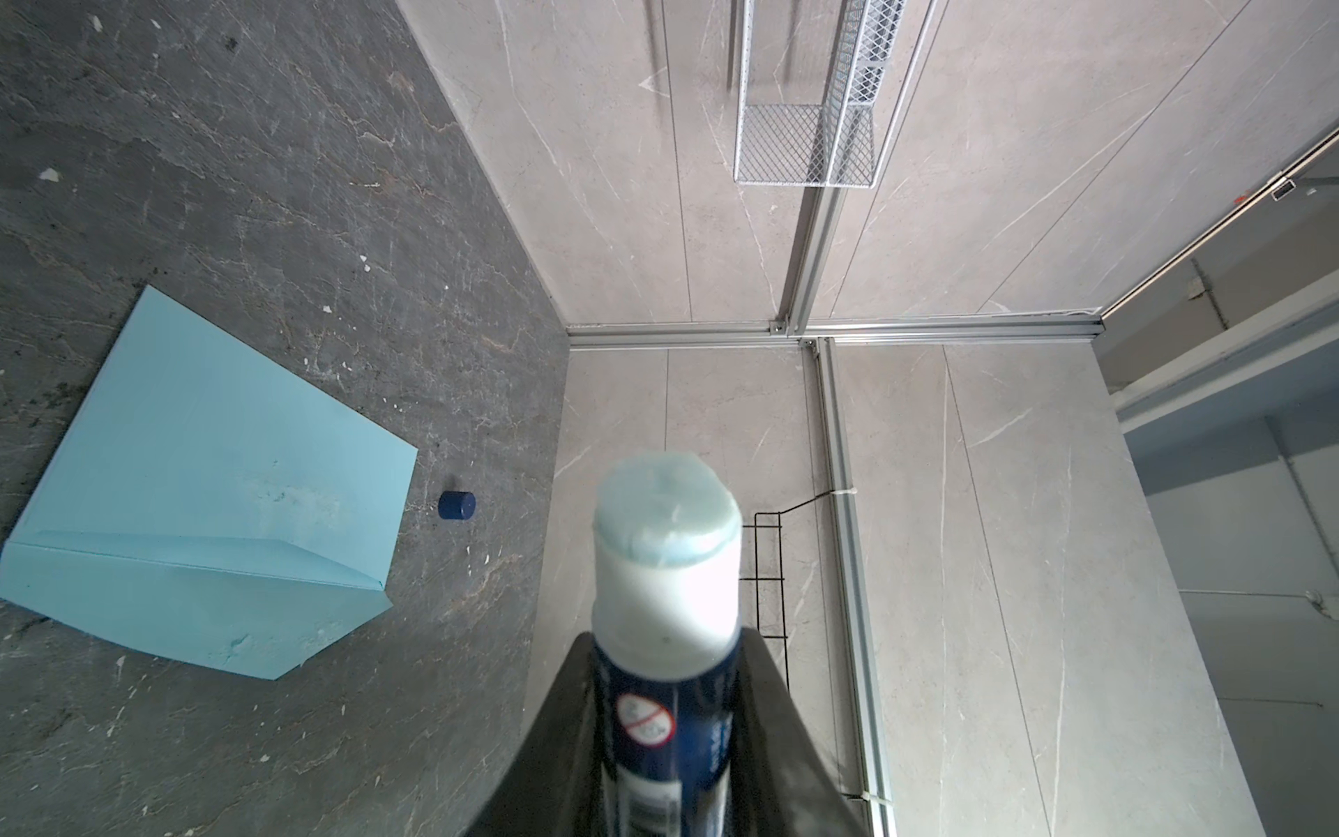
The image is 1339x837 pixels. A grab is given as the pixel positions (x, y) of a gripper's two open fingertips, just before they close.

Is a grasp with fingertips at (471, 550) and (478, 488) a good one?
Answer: No

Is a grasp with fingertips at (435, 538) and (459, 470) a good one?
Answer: Yes

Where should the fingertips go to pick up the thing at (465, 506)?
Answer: [[448, 529], [453, 481]]

